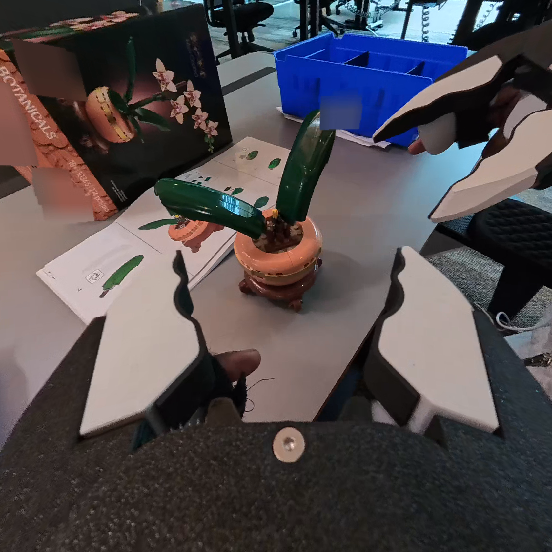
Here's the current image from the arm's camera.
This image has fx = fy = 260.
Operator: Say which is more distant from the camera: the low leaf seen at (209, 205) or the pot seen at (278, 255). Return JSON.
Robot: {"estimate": "pot"}
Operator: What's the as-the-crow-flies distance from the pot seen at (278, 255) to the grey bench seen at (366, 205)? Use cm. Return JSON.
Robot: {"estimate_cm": 19.9}
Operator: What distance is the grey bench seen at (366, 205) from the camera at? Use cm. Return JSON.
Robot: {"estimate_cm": 35.9}
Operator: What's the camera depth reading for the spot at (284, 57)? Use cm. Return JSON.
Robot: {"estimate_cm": 46.9}
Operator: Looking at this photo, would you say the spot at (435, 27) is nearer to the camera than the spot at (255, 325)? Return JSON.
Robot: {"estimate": false}
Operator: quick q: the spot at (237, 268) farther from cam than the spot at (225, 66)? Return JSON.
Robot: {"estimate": false}
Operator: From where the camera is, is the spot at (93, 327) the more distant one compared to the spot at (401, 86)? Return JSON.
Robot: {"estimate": false}
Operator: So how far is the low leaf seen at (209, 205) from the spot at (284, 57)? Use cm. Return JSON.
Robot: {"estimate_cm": 46.0}
